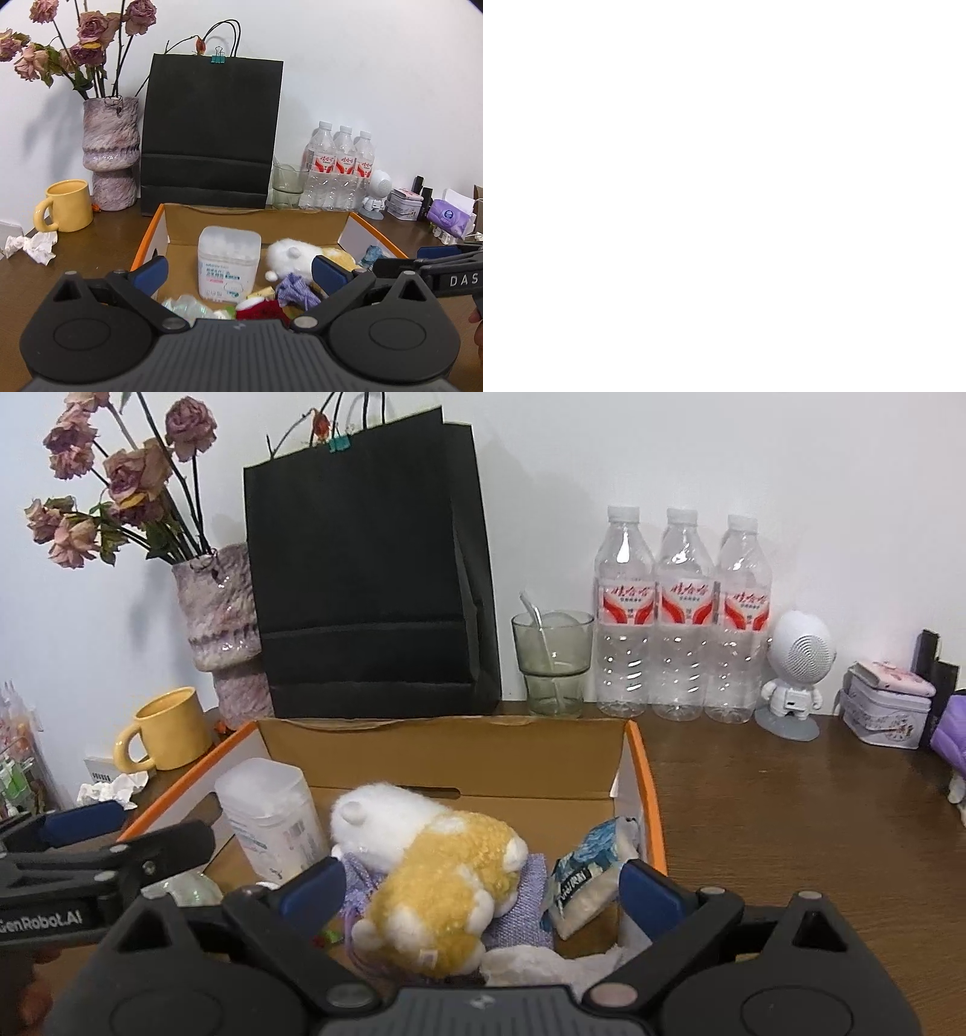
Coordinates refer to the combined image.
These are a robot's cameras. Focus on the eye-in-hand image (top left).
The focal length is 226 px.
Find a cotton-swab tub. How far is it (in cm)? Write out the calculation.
Pixel: (228, 264)
Endpoints: (198, 262), (257, 268)
Apparent size = √((257 − 198)² + (268 − 262)²) = 59 px
True size ≈ 6.3 cm
Distance = focal length × true size ÷ apparent size = 226 × 6.3 ÷ 59 = 24.1 cm
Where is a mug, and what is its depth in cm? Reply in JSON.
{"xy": [69, 205], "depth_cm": 32.0}
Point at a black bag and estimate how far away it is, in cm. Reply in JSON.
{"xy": [211, 133], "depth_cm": 40.2}
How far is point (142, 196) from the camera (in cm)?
42.5
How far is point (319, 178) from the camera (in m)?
0.52
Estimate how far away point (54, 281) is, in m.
0.22
